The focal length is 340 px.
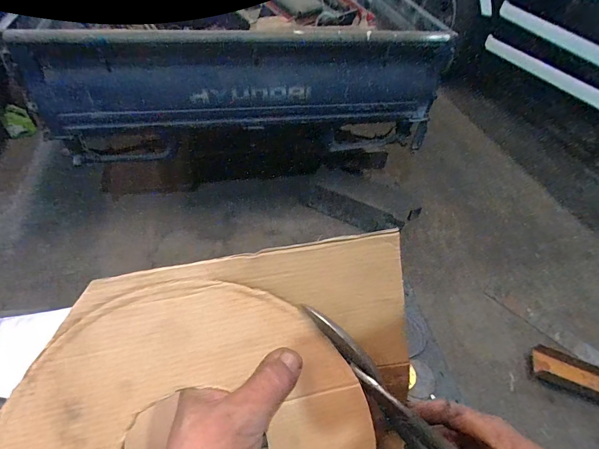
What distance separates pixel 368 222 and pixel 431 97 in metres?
0.746

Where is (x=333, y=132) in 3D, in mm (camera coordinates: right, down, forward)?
(181, -488, 1831)

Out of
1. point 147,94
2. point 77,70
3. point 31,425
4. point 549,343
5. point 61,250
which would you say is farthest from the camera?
point 61,250

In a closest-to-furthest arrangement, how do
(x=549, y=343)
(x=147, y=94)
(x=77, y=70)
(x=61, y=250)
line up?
(x=77, y=70), (x=147, y=94), (x=549, y=343), (x=61, y=250)

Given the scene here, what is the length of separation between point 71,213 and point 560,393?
8.424 feet

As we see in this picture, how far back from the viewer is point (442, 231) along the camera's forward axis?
2.120 metres

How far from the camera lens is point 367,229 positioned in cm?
207.9

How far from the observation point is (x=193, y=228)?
6.297 feet

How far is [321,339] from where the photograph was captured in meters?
0.268

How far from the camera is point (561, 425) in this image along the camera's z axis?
1.465 meters

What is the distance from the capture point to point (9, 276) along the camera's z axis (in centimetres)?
171.9

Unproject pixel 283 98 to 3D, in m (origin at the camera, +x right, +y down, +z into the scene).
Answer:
(-0.072, -0.551, 1.492)

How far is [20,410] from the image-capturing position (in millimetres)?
219

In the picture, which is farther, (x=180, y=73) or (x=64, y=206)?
(x=64, y=206)

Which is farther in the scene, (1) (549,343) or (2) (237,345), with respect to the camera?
(1) (549,343)

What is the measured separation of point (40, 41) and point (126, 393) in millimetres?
1438

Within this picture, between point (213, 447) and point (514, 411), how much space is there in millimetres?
1720

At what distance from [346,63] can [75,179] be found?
1.676m

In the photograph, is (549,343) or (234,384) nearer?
(234,384)

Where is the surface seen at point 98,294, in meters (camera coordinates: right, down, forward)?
(-0.145, 0.050, 0.242)

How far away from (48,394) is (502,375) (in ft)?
5.731

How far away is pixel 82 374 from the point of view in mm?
230

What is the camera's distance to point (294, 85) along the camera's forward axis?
1.469 meters
